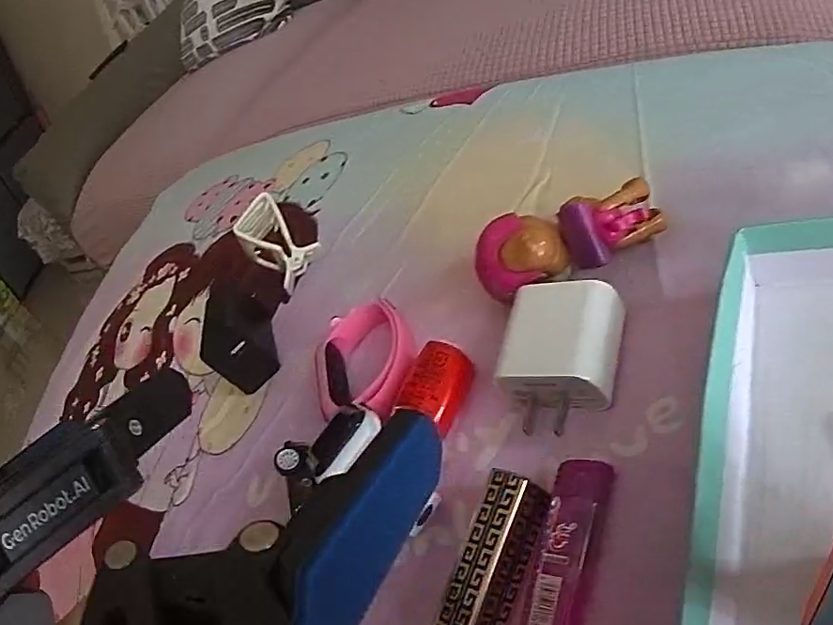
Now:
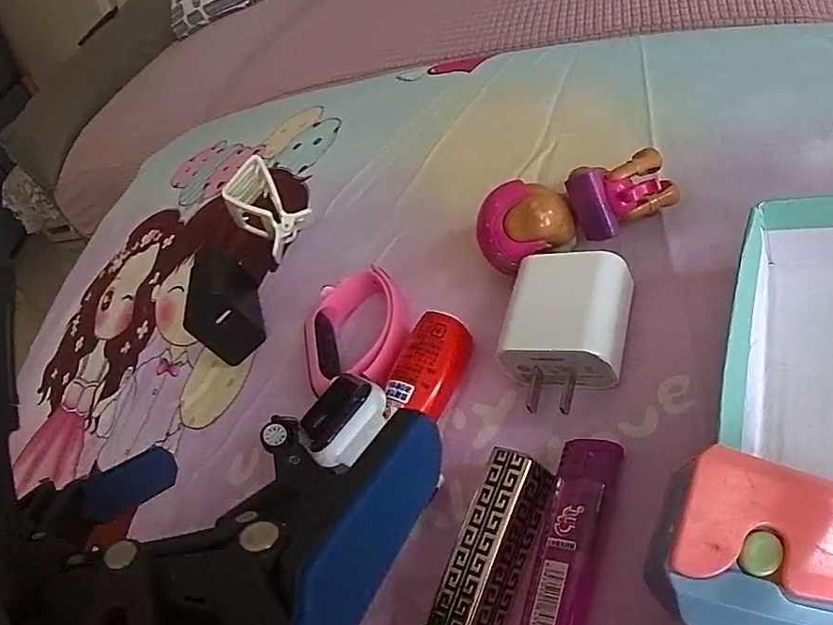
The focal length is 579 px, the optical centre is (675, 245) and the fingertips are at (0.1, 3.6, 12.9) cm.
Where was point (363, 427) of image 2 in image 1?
[364, 441]
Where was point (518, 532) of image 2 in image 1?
[516, 548]
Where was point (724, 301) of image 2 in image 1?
[707, 324]
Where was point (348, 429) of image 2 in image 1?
[351, 445]
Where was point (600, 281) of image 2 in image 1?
[590, 308]
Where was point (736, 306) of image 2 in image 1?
[718, 329]
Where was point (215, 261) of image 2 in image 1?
[228, 294]
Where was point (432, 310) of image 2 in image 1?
[434, 339]
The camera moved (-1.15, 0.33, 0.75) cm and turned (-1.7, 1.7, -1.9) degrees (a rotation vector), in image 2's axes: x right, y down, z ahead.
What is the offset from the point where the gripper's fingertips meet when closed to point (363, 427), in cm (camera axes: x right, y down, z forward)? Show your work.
Match in image 1: (364, 441)
Lens distortion: too large to triangulate
Depth ≈ 15.7 cm
Right of the camera ≈ -9.8 cm
Down from the camera ≈ 5.7 cm
Offset = (right, down, depth) - fingertips = (-9.8, 5.7, 15.7) - (0.1, 3.6, 12.9) = (-9.9, 2.1, 2.8) cm
Would the fingertips close on that exact spot? no
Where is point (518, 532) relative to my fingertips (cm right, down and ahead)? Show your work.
Match in image 1: (516, 548)
Lens distortion: too large to triangulate
Depth ≈ 15.7 cm
Right of the camera ≈ -4.8 cm
Down from the camera ≈ 8.8 cm
Offset = (right, down, depth) - fingertips = (-4.8, 8.8, 15.7) - (0.1, 3.6, 12.9) = (-4.9, 5.2, 2.8) cm
Would the fingertips close on that exact spot? no
